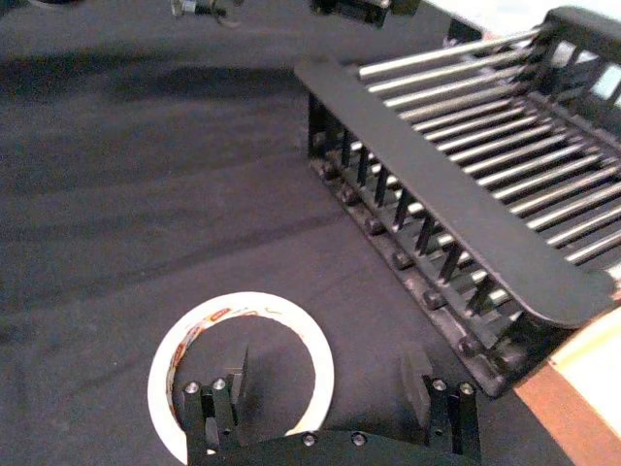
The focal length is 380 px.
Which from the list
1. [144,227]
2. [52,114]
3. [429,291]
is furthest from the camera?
[52,114]

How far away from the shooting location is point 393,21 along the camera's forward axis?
0.525 metres

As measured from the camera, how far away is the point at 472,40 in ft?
1.424

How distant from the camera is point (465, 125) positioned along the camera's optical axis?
0.337 meters

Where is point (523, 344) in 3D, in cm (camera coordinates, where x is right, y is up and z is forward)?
(9.0, -4.5, 16.2)

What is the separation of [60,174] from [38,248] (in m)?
0.081

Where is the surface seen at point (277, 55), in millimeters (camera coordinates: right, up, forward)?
(-43, 219, 455)

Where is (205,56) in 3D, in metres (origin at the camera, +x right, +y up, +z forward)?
(-0.129, 0.218, 0.455)

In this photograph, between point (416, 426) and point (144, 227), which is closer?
point (416, 426)

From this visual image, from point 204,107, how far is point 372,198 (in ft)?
0.712

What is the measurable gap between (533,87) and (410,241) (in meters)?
0.244

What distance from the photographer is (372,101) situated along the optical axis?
8.49 inches

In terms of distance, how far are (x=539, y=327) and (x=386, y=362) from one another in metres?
0.079

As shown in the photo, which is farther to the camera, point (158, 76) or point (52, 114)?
point (158, 76)

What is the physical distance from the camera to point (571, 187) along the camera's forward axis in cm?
29.1

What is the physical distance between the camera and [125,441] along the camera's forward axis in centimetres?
17.8

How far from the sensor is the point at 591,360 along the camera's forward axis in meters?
0.200

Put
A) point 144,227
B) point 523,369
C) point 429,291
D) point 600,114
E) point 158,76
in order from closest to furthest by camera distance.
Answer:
point 523,369 < point 429,291 < point 144,227 < point 600,114 < point 158,76

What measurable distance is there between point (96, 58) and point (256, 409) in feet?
1.522

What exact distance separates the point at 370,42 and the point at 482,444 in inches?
18.05

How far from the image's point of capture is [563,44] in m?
0.331

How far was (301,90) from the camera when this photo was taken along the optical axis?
398 mm

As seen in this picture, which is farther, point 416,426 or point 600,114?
point 600,114
